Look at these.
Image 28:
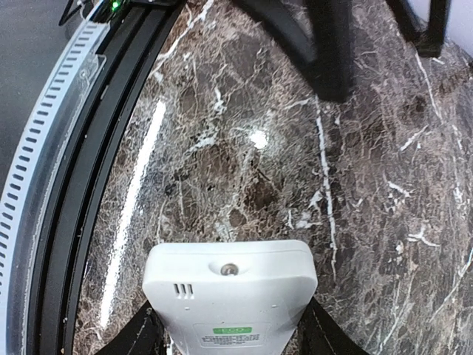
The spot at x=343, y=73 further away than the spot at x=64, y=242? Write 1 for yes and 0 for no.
0

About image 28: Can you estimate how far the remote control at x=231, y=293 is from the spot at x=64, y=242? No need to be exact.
0.21 meters.

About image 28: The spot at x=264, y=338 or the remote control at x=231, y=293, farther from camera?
The spot at x=264, y=338.

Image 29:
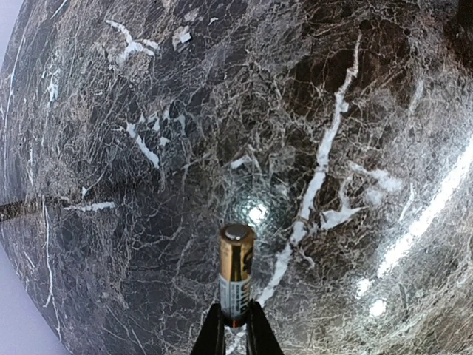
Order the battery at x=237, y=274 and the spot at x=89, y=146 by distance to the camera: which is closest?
The battery at x=237, y=274.

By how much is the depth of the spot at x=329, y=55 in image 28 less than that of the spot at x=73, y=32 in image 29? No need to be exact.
0.11 meters.

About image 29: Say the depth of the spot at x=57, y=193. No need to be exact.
0.21 meters.

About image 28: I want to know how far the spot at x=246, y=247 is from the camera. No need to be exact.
0.08 meters.

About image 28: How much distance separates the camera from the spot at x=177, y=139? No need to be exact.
0.24 meters.

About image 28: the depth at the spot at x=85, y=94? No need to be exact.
0.23 meters.

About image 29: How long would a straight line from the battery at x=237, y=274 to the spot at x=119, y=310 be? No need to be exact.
0.19 meters.

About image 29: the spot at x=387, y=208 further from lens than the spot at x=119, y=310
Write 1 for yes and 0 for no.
0

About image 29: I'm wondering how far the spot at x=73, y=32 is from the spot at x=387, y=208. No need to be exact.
0.27 meters.

